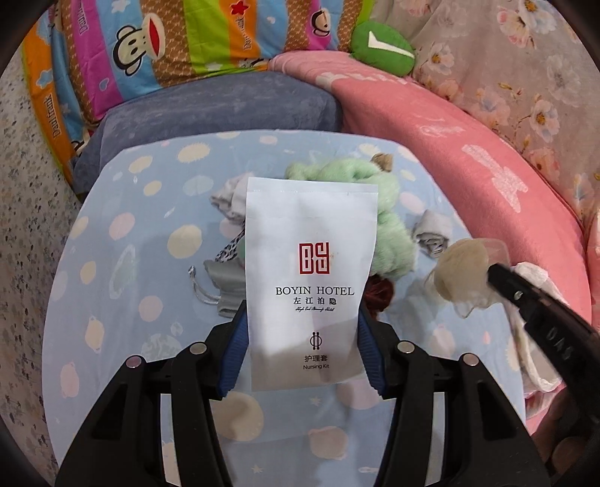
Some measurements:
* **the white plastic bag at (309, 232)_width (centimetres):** 5.8
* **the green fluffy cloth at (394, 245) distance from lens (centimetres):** 19.1
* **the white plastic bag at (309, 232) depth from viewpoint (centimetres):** 11.1
